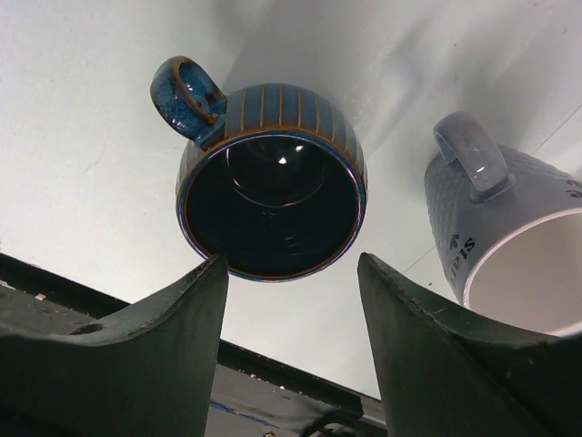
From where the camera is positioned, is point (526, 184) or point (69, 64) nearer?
point (526, 184)

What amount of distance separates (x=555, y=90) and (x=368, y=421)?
1.114 feet

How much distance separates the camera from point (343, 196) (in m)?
0.16

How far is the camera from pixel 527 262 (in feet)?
0.56

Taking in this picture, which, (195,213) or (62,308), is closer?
(195,213)

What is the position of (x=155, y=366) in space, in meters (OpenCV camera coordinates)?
(-0.028, 0.031, 0.074)

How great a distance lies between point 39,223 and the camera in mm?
221

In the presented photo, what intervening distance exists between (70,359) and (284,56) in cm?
15.8

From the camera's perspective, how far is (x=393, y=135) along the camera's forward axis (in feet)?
0.63

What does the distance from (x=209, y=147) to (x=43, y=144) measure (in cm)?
12.3

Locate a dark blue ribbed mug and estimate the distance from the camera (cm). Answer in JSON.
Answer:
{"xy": [274, 182], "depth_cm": 20.1}

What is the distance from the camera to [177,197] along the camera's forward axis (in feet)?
0.46

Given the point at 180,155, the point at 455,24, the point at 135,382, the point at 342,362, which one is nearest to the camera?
the point at 135,382

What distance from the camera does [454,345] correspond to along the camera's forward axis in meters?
0.06

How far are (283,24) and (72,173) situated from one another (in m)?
0.14

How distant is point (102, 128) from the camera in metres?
0.19

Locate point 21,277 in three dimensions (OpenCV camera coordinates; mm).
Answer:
(-188, 43, 248)

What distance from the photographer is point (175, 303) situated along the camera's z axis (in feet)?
0.31
